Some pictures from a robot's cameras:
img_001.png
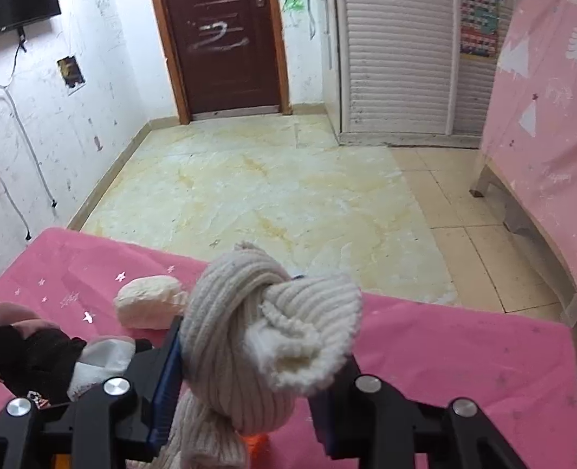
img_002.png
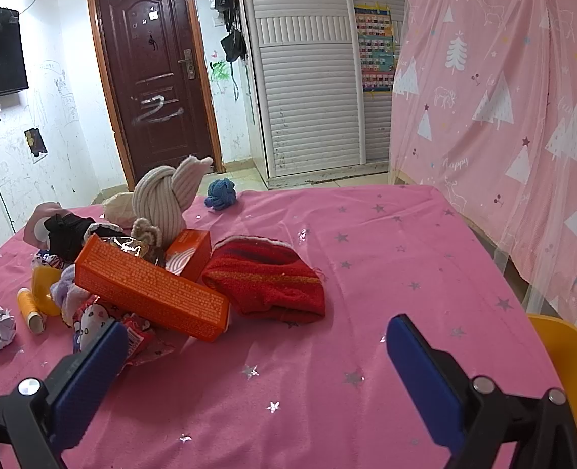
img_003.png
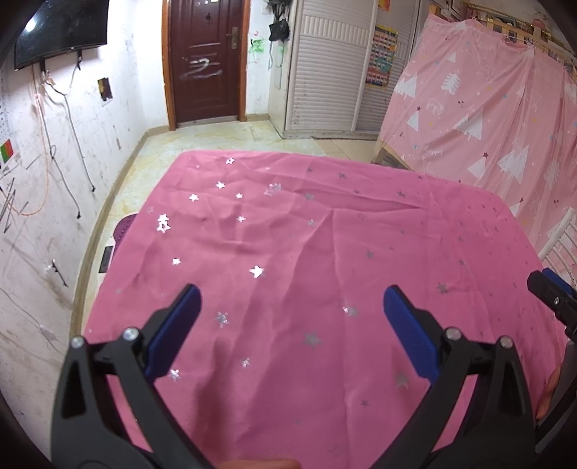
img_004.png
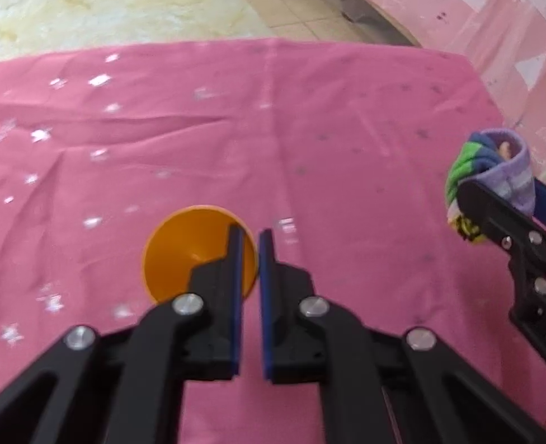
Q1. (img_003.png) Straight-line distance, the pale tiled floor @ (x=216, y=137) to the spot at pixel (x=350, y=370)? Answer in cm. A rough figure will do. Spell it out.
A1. two hundred twenty-seven centimetres

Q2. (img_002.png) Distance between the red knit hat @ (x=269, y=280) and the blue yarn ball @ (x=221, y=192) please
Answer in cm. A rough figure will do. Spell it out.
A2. seventeen centimetres

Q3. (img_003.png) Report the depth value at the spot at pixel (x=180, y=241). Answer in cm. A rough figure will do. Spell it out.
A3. seventeen centimetres

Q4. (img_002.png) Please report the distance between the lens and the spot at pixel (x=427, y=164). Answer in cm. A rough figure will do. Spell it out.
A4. one hundred forty-eight centimetres

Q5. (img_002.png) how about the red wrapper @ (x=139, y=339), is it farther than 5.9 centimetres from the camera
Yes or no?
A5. yes

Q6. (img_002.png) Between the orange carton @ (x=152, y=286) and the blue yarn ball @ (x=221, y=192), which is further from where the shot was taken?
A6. the blue yarn ball

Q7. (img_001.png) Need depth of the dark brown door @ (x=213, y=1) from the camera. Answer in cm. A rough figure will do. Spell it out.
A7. one hundred ninety-six centimetres

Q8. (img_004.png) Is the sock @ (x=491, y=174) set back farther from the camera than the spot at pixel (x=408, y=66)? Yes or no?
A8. no

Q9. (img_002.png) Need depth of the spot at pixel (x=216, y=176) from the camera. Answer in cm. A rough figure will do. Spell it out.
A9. two hundred sixty-seven centimetres

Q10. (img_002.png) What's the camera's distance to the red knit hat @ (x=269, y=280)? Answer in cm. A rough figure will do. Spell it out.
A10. nineteen centimetres

